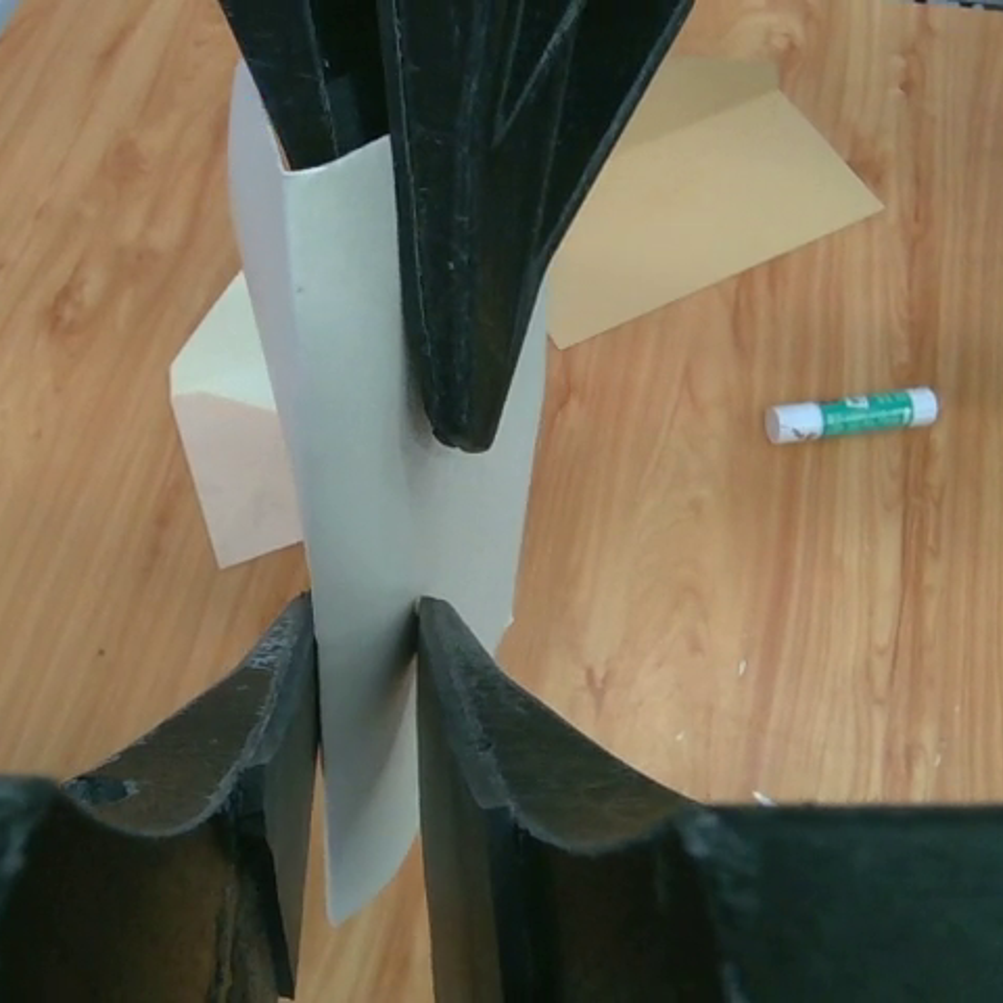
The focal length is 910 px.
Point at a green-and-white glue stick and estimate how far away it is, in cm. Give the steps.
Pixel: (905, 408)
Edges: (768, 426), (938, 404)
Apparent size = √((938 - 768)² + (426 - 404)²) = 171 px
Actual size ≈ 8.7 cm
Depth = focal length · actual size / apparent size = 910 · 8.7 / 171 = 46.3 cm
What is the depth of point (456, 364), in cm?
11.3
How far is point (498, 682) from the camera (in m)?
0.11
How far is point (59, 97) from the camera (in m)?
0.62
